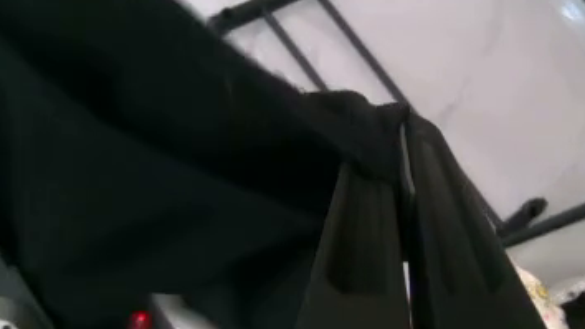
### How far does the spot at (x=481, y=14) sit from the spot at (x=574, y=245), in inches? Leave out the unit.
24.5

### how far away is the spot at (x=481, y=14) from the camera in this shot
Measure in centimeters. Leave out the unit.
134.3

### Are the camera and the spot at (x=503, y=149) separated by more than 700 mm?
Yes

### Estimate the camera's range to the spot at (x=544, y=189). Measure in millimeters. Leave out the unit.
1204

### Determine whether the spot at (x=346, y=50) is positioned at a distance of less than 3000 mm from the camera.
Yes

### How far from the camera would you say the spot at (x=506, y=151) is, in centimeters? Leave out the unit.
121.5

